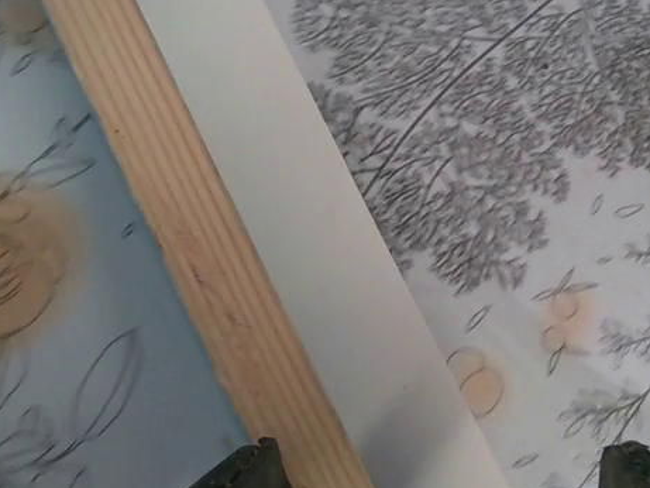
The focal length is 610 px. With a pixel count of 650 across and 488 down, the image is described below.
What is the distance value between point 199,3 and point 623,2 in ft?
0.384

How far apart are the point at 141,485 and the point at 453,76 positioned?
4.37 inches

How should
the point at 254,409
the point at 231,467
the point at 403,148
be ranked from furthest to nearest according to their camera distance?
the point at 403,148
the point at 254,409
the point at 231,467

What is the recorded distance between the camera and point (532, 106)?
0.150m

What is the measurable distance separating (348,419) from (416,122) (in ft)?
0.230

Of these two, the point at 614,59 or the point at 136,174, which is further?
the point at 614,59

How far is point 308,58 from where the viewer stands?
5.59 inches

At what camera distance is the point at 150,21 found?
0.414 ft

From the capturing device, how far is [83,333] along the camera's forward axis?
0.120 m

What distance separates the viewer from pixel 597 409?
0.435ft

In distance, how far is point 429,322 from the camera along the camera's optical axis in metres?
0.131

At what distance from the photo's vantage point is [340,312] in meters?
0.119

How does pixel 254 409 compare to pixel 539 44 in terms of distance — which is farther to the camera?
pixel 539 44

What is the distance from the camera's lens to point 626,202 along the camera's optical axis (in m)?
0.148

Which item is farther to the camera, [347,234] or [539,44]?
[539,44]

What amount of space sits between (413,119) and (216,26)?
0.047 metres

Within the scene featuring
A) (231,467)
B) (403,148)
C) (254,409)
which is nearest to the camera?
(231,467)

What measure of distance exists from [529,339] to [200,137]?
8.2 centimetres

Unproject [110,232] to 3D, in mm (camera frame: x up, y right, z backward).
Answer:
(2, -40, -126)

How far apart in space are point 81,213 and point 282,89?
0.046m

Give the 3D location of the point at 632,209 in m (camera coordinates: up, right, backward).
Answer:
(0.009, 0.079, -0.148)

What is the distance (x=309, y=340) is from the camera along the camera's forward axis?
11.6 centimetres

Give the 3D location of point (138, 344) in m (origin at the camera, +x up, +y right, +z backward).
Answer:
(-0.019, -0.034, -0.121)
